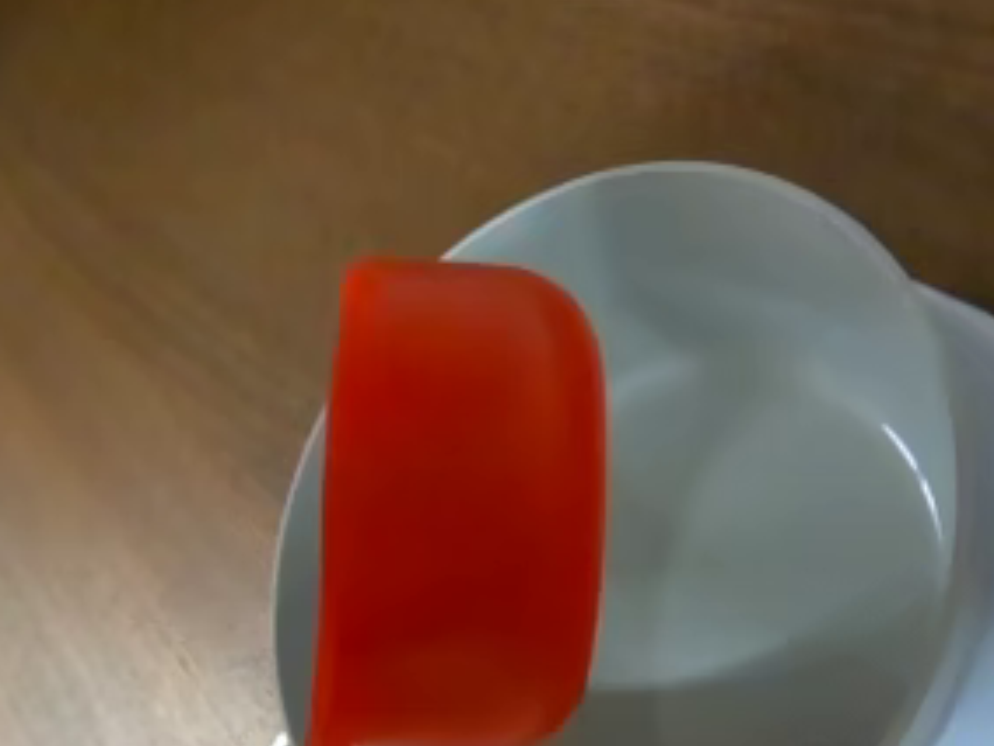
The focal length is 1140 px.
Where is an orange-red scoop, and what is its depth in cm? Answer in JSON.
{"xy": [467, 376], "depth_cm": 11.6}
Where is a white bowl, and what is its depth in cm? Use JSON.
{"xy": [778, 523], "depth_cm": 19.2}
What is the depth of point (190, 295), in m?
0.42
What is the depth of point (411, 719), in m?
0.11
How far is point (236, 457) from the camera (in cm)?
37.6
